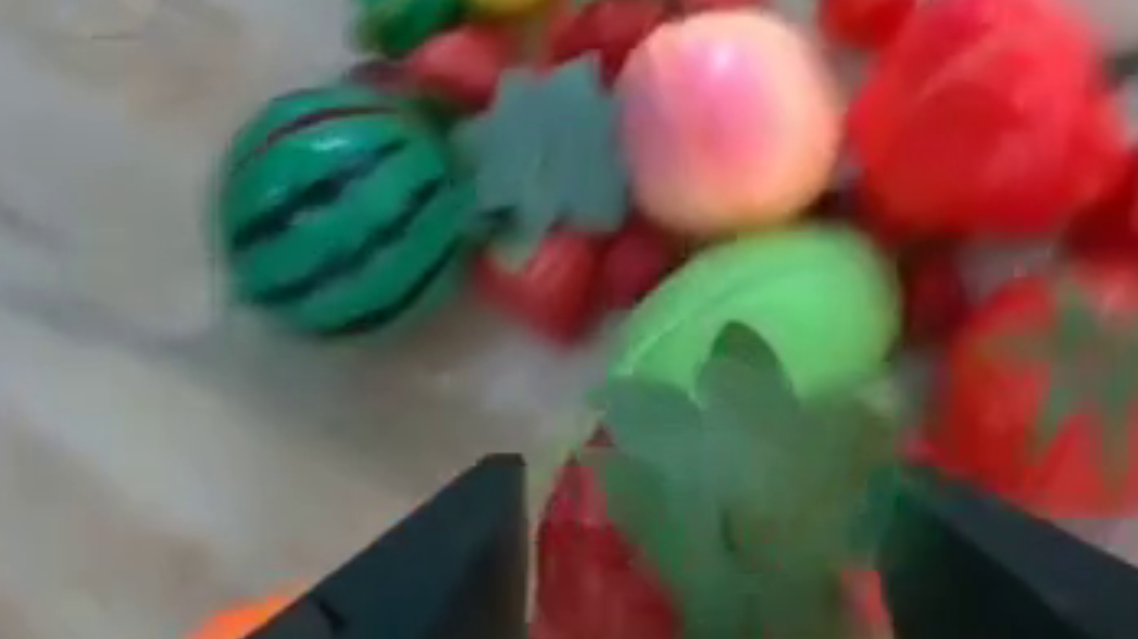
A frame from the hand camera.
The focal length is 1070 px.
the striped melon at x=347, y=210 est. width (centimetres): 5.8
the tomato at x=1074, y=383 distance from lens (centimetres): 21.0
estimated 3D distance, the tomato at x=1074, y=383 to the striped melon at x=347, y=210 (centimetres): 15.6
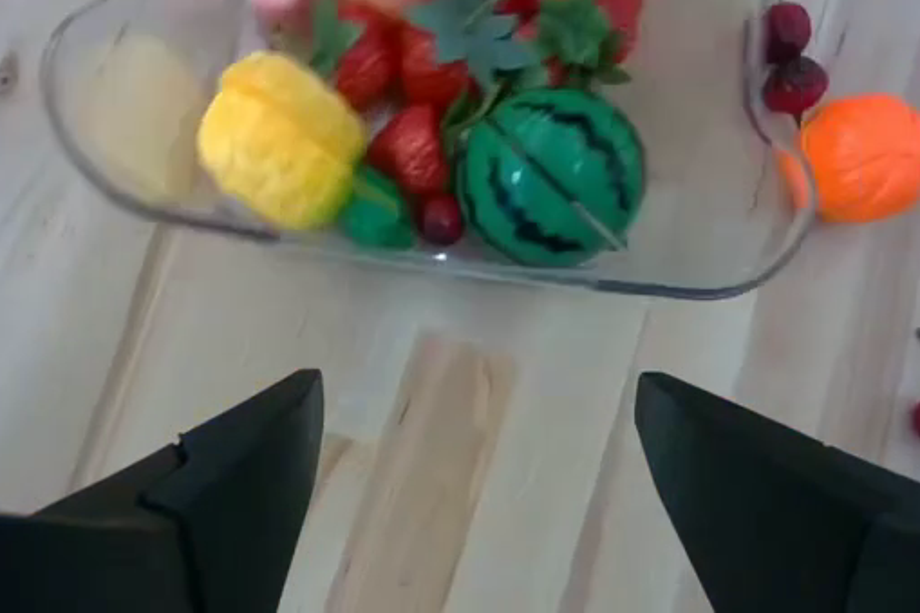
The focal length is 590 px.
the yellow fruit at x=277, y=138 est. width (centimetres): 4.9
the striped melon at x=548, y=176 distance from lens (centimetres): 17.8
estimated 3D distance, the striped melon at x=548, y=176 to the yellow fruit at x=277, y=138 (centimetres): 8.3
